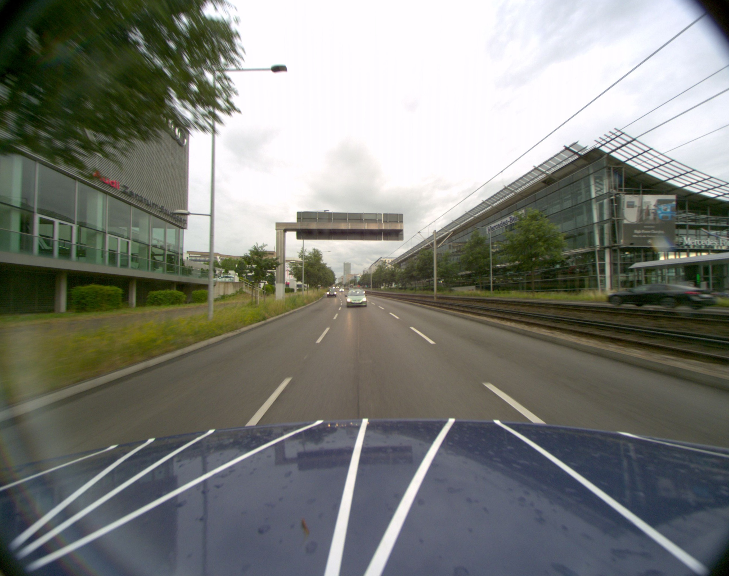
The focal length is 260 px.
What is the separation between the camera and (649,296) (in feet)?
48.8

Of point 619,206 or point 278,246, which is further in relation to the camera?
point 619,206

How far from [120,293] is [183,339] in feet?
40.0

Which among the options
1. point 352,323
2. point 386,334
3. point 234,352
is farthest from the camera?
point 352,323

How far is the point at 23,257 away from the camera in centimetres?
1170

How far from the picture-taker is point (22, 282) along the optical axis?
14935 mm

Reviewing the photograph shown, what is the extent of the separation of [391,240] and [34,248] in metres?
24.4

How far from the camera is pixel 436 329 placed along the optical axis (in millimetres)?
9595

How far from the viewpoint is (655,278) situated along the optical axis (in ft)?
126

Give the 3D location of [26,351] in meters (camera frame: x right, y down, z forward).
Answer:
(-6.74, 1.20, 5.08)

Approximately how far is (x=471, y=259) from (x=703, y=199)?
33141 mm

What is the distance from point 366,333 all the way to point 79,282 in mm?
22453

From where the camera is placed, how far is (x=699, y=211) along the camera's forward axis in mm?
39128

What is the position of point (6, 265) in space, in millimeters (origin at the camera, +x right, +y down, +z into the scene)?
(-16355, -1130, 11660)

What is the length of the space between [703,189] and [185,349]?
6144 centimetres

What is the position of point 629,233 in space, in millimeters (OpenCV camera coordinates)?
(37033, -8127, 35978)

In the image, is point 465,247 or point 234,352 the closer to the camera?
point 234,352

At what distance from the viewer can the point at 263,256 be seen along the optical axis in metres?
16.8

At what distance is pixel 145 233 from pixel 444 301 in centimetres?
3034

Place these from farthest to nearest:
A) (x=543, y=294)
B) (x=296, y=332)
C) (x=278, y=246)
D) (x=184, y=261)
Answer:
(x=184, y=261) → (x=543, y=294) → (x=278, y=246) → (x=296, y=332)

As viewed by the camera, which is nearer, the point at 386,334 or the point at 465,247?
the point at 386,334

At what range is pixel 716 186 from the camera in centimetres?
3467

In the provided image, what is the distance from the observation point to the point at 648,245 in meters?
36.2
